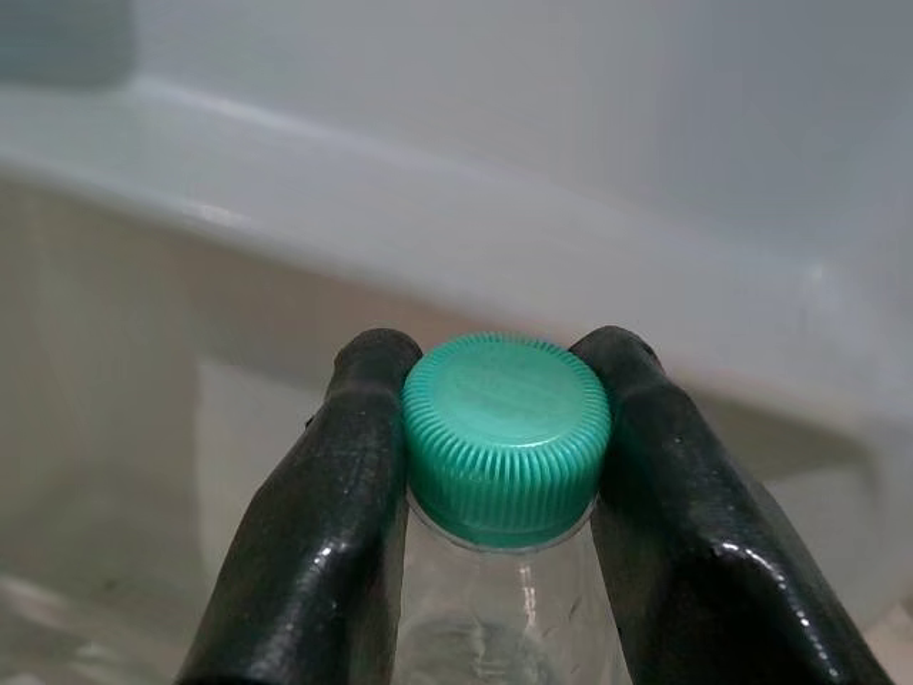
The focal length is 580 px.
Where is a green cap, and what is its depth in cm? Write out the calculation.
Location: (505, 410)
Edge pixels: (507, 334), (507, 547)
Apparent size = 547 − 334 = 213 px
True size ≈ 3.1 cm
Distance = focal length × true size / apparent size = 580 × 3.1 / 213 = 8.4 cm
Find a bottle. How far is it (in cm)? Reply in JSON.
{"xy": [505, 543], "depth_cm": 7.7}
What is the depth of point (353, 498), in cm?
6.0
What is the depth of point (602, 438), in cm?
7.6
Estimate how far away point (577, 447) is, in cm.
7.4
